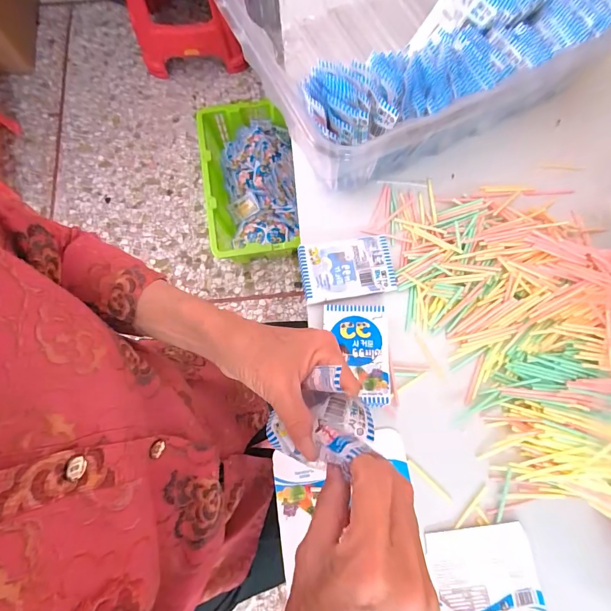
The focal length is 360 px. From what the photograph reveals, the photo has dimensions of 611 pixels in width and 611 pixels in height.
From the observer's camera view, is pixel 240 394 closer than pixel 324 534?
No

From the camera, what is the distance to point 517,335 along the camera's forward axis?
15.41 inches

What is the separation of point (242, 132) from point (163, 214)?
35.1 centimetres

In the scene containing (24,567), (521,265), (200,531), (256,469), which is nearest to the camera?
(24,567)

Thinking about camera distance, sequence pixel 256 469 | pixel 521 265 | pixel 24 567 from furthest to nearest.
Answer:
pixel 256 469 > pixel 521 265 > pixel 24 567

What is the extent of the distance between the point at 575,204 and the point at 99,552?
584 mm

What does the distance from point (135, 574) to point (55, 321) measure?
0.170m

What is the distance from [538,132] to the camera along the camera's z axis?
0.475 metres

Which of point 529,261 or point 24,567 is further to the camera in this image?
point 529,261

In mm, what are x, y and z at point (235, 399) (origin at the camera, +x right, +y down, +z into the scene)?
(-96, 129, 493)

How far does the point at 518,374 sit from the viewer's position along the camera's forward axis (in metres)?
0.385

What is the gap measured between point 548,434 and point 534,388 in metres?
0.045

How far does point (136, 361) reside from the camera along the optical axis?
1.002 feet

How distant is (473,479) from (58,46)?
5.653 ft

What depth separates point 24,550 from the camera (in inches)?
7.34

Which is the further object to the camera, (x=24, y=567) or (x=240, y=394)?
(x=240, y=394)

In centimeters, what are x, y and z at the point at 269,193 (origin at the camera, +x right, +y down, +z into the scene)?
(-10.7, -33.5, 108.0)

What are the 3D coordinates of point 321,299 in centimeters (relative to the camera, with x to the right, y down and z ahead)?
(1.8, -0.7, 41.2)

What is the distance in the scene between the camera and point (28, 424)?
20.6cm

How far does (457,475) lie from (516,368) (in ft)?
0.424

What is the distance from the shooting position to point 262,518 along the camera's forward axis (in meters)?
0.478

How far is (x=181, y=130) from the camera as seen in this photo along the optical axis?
1191 millimetres

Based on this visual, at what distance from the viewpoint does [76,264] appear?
0.306m
